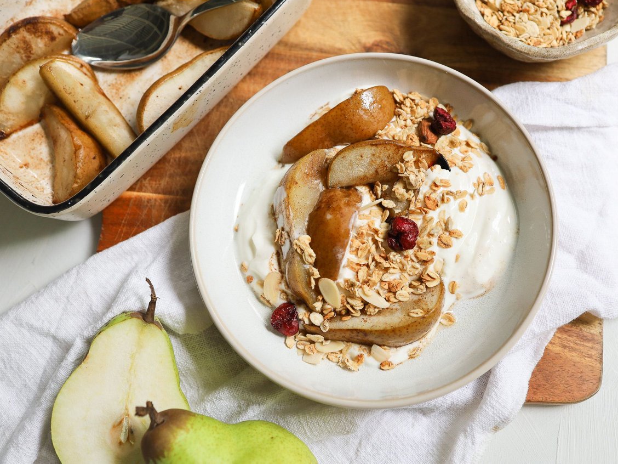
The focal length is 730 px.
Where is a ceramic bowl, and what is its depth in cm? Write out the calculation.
Position in the image: (260, 157)
Endpoints: (204, 163), (538, 306)
Apparent size = sqrt((538 - 204)^2 + (306 - 163)^2) = 363 px
Real size ≈ 20.9 cm
Distance from the camera = focal length * real size / apparent size = 730 * 20.9 / 363 = 42.0 cm
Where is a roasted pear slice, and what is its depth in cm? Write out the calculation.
Position in the image: (297, 216)
Endpoints: (295, 293), (303, 157)
Apparent size = sqrt((303 - 295)^2 + (293 - 157)^2) = 136 px
Real size ≈ 7.5 cm
Distance from the camera = focal length * real size / apparent size = 730 * 7.5 / 136 = 40.3 cm
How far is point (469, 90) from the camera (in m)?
0.42
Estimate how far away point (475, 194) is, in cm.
41.1
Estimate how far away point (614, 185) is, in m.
0.45
